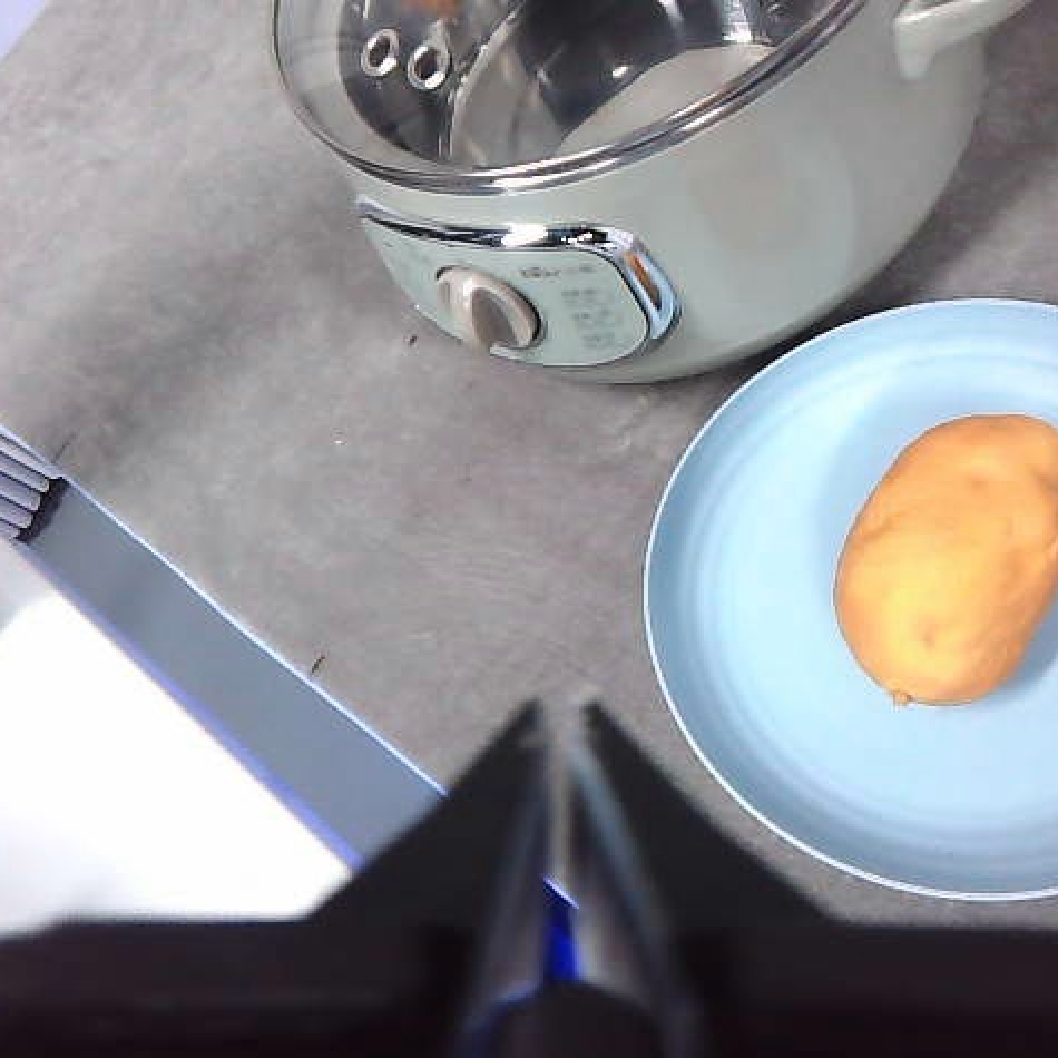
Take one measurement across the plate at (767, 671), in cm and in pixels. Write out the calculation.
Physical span ≈ 20.0 cm
Edge pixels: (949, 301), (949, 898)
Span in pixels = 898 - 301 = 597 px
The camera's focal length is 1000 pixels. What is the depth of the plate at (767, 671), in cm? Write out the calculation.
Distance from the camera = focal length · physical span / span in pixels = 1000 · 20.0 / 597 = 33.5 cm
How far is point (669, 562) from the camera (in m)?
0.37
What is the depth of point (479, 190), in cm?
30.9
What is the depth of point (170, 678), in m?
0.45
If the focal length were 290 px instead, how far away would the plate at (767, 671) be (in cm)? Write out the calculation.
Distance from the camera = focal length · physical span / span in pixels = 290 · 20.0 / 597 = 9.7 cm
